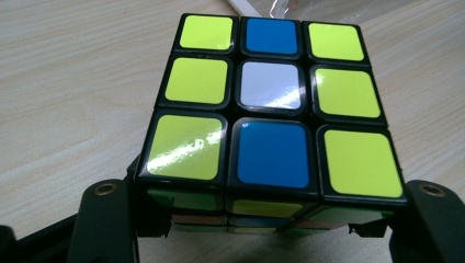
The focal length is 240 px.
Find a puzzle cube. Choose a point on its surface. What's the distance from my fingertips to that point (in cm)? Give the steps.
Where the fingertips would meet: at (252, 147), depth: about 11.4 cm
Puzzle cube: at (271, 103), depth: about 5.3 cm
Ahead = object depth - fingertip depth = 5.3 - 11.4 = -6.1 cm
Right of the fingertips: about -0.1 cm
Down from the fingertips: about -1.4 cm
Distance = sqrt(ahead^2 + right^2 + down^2) = sqrt((-6.1)^2 + (-0.1)^2 + (-1.4)^2) = 6.3 cm
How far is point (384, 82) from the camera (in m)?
0.139
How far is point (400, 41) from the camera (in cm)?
15.7
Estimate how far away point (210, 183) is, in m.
0.045
